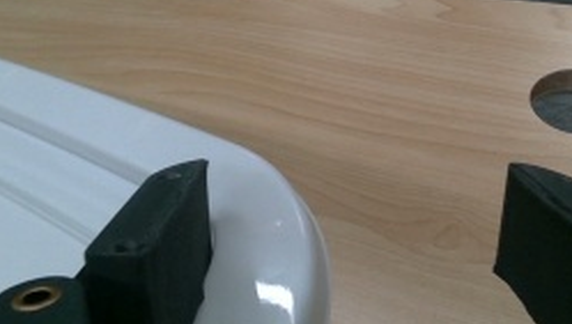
The spot at pixel (x=439, y=51) is how far from the spot at pixel (x=465, y=322) (centimeters)? Answer: 17.6 centimetres
The spot at pixel (x=33, y=28) is how far from the spot at pixel (x=501, y=63) (centimeters)? Answer: 37.9 centimetres
The spot at pixel (x=10, y=49) is how far from the spot at pixel (x=212, y=129) (centimeters)? Answer: 22.6 centimetres
Which has more distance from the camera: the spot at pixel (x=212, y=129) or the spot at pixel (x=33, y=28)? Answer: the spot at pixel (x=33, y=28)
Work out how far the spot at pixel (x=375, y=51) is from the camera's viewpoint. Give it in centimeters. Answer: 32.7 centimetres
Tell me the distance from the viewpoint to the spot at pixel (x=10, y=49). Give it in centimeters. Answer: 42.7 centimetres
closer one? the spot at pixel (x=501, y=63) / the spot at pixel (x=465, y=322) Answer: the spot at pixel (x=465, y=322)
